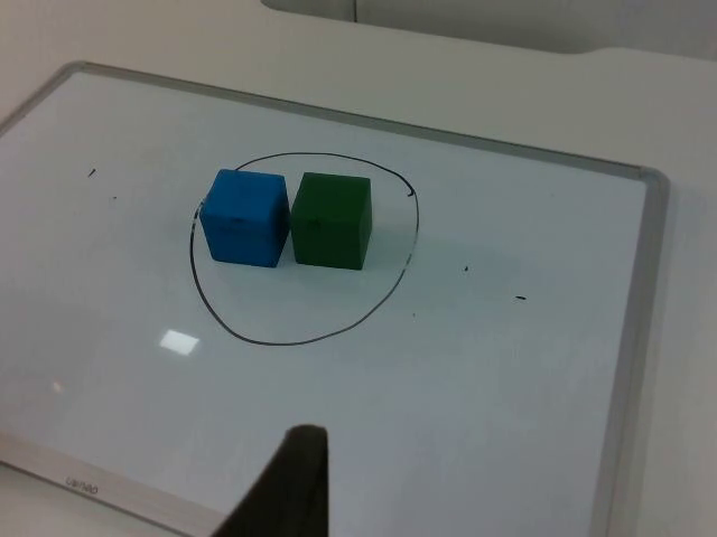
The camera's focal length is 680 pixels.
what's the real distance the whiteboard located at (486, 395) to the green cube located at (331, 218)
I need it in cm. 15.7
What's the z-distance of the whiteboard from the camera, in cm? 43.2
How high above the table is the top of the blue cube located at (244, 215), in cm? 5.4
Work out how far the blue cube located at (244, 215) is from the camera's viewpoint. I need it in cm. 47.6
